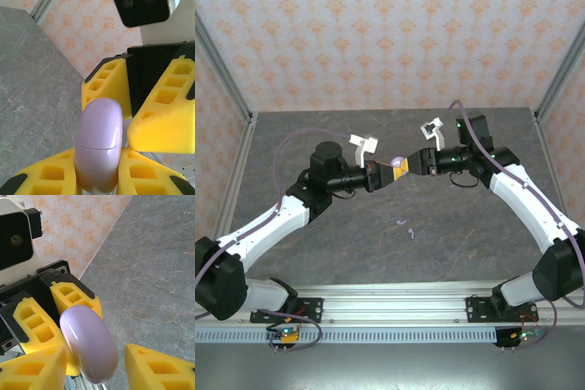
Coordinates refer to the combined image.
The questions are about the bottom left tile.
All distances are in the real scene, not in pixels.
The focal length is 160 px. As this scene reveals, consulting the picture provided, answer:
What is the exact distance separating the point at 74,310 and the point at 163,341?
1.039ft

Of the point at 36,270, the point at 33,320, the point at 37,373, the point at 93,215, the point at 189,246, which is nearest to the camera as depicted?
the point at 37,373

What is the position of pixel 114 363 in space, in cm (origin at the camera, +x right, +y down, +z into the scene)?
(0.9, 3.7, 8.2)

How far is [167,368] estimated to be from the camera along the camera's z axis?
71mm

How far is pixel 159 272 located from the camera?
1.357 feet

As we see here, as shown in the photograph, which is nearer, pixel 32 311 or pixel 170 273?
pixel 32 311

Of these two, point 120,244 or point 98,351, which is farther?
point 120,244

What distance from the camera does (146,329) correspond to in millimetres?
388

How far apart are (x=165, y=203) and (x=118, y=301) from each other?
334 mm

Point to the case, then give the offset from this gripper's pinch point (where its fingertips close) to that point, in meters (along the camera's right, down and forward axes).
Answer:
[87, 346], offset (-0.004, -0.008, -0.015)

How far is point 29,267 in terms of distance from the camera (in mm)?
151

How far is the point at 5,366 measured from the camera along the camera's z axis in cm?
6.4

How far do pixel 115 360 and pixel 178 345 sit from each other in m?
0.292

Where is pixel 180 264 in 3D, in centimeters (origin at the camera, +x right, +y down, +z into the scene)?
(19.8, -6.7, 37.9)

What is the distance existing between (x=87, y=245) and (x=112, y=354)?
710 millimetres

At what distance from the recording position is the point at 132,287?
0.464 m

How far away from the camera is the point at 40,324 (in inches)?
4.28

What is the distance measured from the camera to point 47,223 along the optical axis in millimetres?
624
